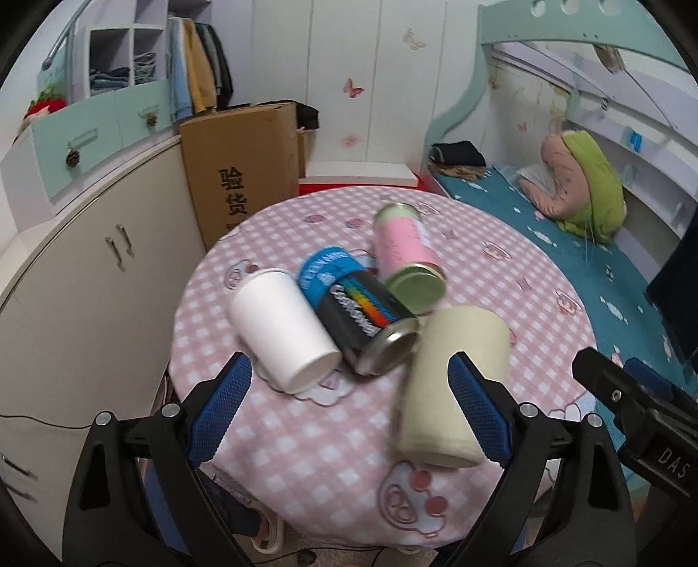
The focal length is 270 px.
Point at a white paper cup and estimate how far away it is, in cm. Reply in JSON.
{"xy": [270, 312], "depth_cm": 19.7}
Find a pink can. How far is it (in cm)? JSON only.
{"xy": [410, 272], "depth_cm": 24.3}
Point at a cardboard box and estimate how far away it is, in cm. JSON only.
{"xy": [241, 154], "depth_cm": 88.9}
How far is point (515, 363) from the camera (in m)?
0.23
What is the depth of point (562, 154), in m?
1.02
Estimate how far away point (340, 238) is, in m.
0.38
